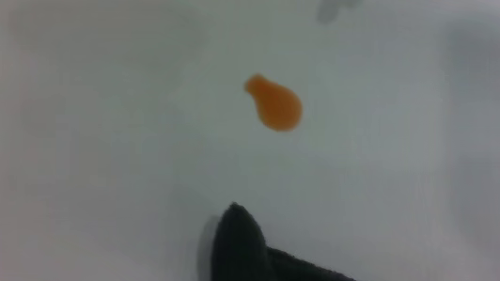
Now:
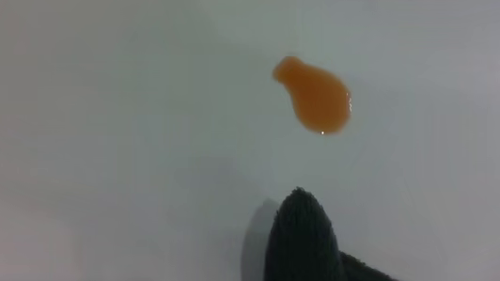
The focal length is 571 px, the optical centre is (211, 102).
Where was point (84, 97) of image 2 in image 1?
[92, 94]
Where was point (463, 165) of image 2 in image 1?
[391, 162]
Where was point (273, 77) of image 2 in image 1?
[243, 89]
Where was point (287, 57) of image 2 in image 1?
[254, 75]
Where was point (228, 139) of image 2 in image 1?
[204, 132]
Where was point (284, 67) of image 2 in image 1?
[252, 82]
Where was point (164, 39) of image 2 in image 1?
[158, 56]
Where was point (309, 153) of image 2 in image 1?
[267, 146]
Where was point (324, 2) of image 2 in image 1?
[287, 35]
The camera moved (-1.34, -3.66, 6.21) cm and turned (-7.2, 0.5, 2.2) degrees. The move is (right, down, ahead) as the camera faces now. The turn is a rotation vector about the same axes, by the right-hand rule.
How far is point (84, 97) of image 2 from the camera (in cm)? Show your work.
In image 1: (92, 94)
Lens distortion: small
Corrected for the turn = (92, 94) rotated by (7.2, -0.5, -2.2) degrees = (84, 26)
Disparity in y = 26 - 97 = -71 px
Pixels from centre = 26 - 102 = -76 px
Depth = (focal length * move down - pixels from centre * move ahead) / disparity = (571 * (-3.66) - (-76) * 6.21) / (-71) = (-2089.86 - (-471.96)) / (-71) = -1617.9 / (-71) = 22.8 cm
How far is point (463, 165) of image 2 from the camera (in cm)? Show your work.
In image 1: (391, 162)
Lens distortion: small
Corrected for the turn = (391, 162) rotated by (7.2, -0.5, -2.2) degrees = (386, 83)
Disparity in y = 83 - 165 = -82 px
Pixels from centre = 83 - 102 = -19 px
Depth = (focal length * move down - pixels from centre * move ahead) / disparity = (571 * (-3.66) - (-19) * 6.21) / (-82) = (-2089.86 - (-117.99)) / (-82) = -1971.87 / (-82) = 24.0 cm
